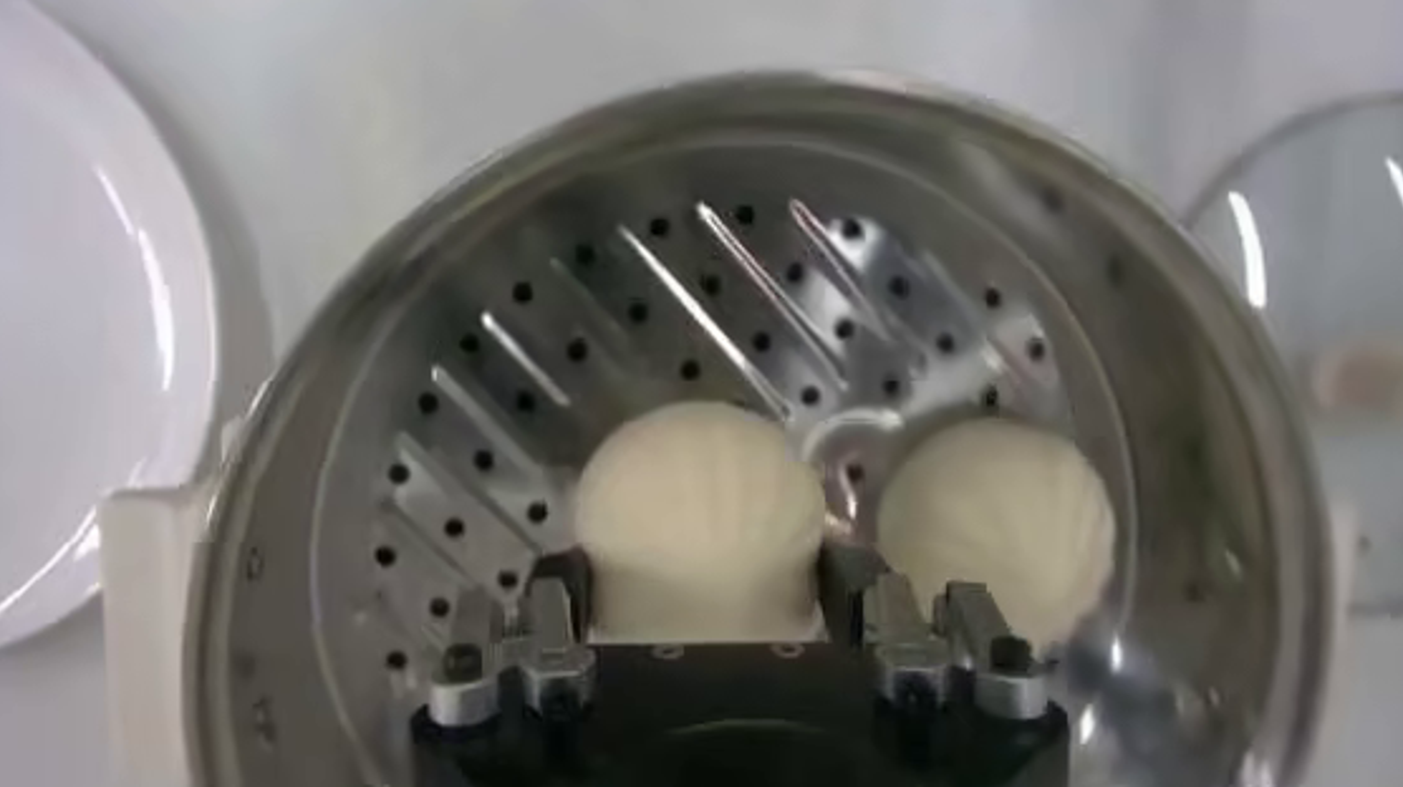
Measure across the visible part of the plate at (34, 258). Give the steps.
True size ≈ 27.2 cm
Opposite edges: (36, 11), (36, 629)
Size in pixels = 629 − 11 = 618 px
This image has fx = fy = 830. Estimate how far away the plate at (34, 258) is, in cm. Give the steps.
Distance from the camera = focal length × true size / size in pixels = 830 × 27.2 / 618 = 36.5 cm
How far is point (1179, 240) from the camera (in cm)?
20.3
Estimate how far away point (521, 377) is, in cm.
26.5
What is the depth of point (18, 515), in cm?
38.2
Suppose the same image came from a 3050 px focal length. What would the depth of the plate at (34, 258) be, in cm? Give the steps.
Distance from the camera = focal length × true size / size in pixels = 3050 × 27.2 / 618 = 134.2 cm
